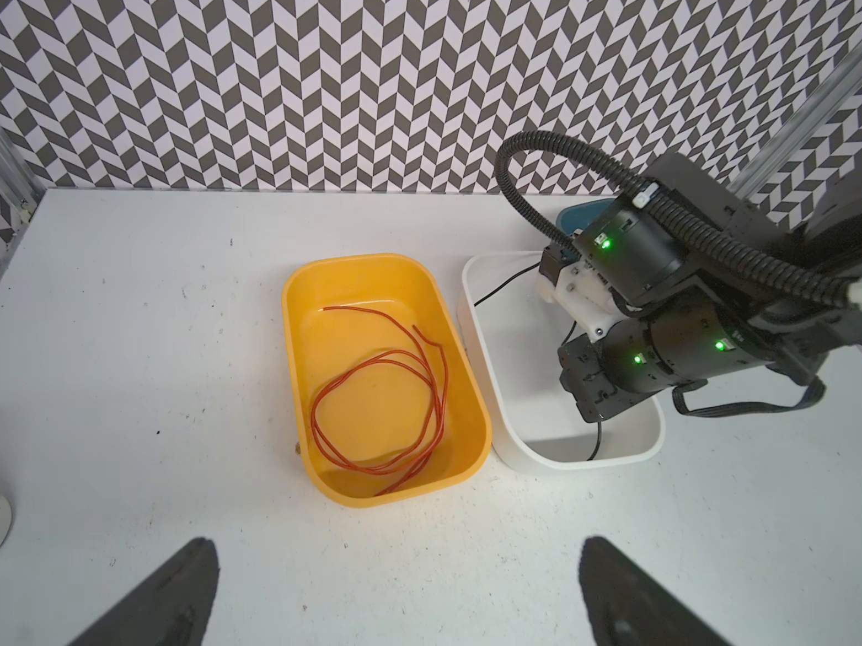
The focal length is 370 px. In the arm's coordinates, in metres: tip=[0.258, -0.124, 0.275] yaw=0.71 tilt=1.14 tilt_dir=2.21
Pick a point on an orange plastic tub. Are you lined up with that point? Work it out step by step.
Orange plastic tub: pixel (373, 415)
Spot straight below the gripper: (339, 625)
Gap right in the picture: about 0.025 m
Gap up in the picture: about 0.170 m
Picture right, in the arm's axes = (cos(yaw), sin(yaw)) = (cos(0.71), sin(0.71)) = (0.758, 0.652)
Picture up, in the arm's axes = (-sin(yaw), cos(yaw)) = (-0.652, 0.758)
Move = gap right * picture right + gap up * picture up = 0.025 * (0.758, 0.652) + 0.170 * (-0.652, 0.758) = (-0.092, 0.145) m
Target = tip + move = (0.258, -0.124) + (-0.092, 0.145) = (0.166, 0.021) m
Distance to move = sqrt((-0.092)^2 + 0.145^2) = 0.172 m
Lined up (within 0.02 m)? 0.172 >= 0.02, so no
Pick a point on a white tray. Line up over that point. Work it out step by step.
White tray: pixel (516, 327)
Spot straight below the gripper: (339, 625)
Gap right in the picture: about 0.214 m
Gap up in the picture: about 0.304 m
Picture right, in the arm's axes = (cos(yaw), sin(yaw)) = (cos(0.71), sin(0.71)) = (0.758, 0.652)
Picture up, in the arm's axes = (-sin(yaw), cos(yaw)) = (-0.652, 0.758)
Move = gap right * picture right + gap up * picture up = 0.214 * (0.758, 0.652) + 0.304 * (-0.652, 0.758) = (-0.036, 0.370) m
Target = tip + move = (0.258, -0.124) + (-0.036, 0.370) = (0.222, 0.246) m
Distance to move = sqrt((-0.036)^2 + 0.370^2) = 0.372 m
Already lined up (within 0.02 m)? 0.372 >= 0.02, so no
